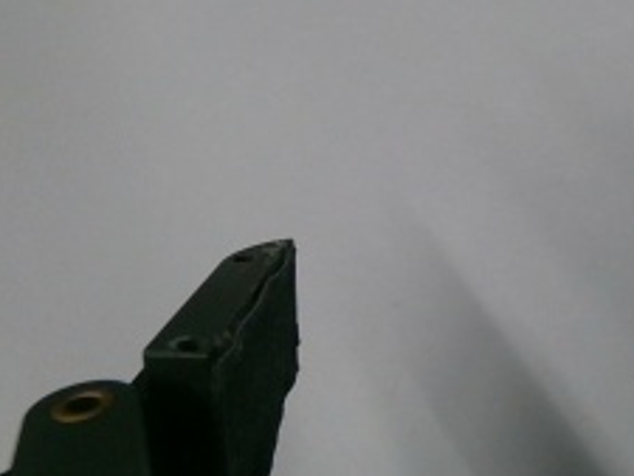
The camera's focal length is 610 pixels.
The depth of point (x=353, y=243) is seven inches.
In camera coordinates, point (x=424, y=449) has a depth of five inches.
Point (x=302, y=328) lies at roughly seven inches from the camera.
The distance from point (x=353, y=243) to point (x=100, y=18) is seven inches.
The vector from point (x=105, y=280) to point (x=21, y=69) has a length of five inches.
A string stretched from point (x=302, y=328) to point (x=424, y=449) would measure two inches.
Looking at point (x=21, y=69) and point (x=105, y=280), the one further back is point (x=21, y=69).
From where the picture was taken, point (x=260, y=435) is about three inches away.
